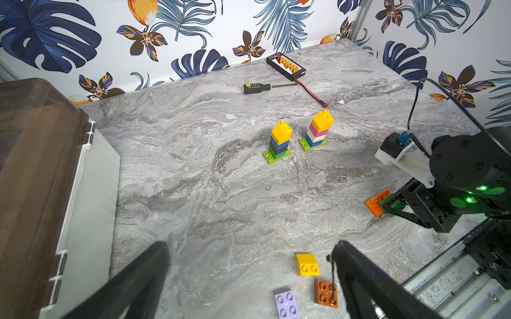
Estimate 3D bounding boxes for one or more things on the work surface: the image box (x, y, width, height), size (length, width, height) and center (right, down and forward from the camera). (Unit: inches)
1. yellow toy block: [295, 254, 25, 22], [1.3, 1.1, 1.1], [3.6, 6.9, 13.0] in
2. toy block tower: [263, 121, 29, 43], [2.3, 1.2, 3.9], [2.1, -1.3, 16.5] in
3. toy block tower: [300, 110, 34, 41], [2.4, 1.3, 3.8], [6.1, -2.5, 17.4] in

